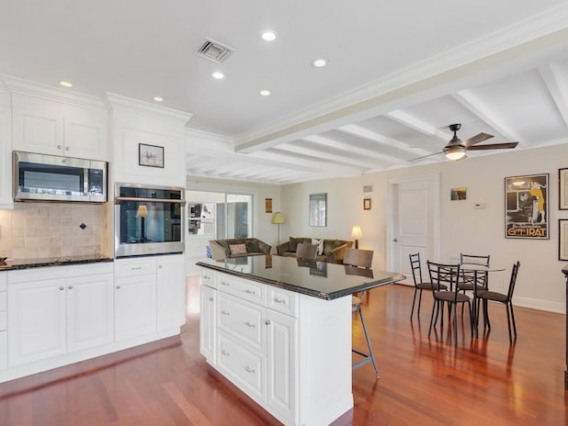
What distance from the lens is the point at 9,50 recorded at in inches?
90.3

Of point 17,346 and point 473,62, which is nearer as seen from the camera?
point 473,62

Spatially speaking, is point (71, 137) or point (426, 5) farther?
point (71, 137)

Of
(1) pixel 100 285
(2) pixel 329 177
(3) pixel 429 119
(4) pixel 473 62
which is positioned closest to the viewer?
(4) pixel 473 62

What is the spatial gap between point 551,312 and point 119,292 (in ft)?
18.9

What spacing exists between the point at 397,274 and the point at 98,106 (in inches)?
132

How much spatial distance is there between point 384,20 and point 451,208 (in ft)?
15.0

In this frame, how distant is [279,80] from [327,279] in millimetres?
1785

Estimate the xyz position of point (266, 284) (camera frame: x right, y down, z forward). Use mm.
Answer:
(-122, 487, 2105)

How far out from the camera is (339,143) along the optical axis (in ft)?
15.6

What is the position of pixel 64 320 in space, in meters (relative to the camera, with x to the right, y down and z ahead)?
(-2.01, 0.99, 2.84)

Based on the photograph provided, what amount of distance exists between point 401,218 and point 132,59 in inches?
220

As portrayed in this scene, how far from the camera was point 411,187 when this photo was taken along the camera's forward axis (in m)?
6.25

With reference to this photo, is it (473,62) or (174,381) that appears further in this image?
(174,381)

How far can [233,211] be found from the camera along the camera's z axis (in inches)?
355

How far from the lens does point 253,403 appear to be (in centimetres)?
224

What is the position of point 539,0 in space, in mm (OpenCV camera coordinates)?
(1427, -1190, 1708)

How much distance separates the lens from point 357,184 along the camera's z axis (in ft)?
24.0

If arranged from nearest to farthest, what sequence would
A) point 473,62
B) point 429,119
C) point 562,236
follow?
1. point 473,62
2. point 429,119
3. point 562,236

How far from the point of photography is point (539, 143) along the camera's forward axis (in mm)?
4578

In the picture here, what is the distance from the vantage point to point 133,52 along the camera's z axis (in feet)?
7.57

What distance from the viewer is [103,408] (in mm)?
2233

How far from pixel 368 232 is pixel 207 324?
5.03m
